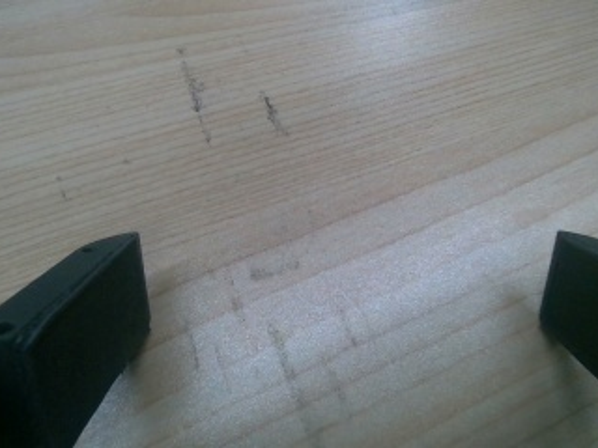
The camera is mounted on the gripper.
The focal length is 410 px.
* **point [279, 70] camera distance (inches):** 5.2
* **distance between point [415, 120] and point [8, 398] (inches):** 4.6
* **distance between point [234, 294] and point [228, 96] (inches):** 2.5
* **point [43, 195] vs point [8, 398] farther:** point [43, 195]
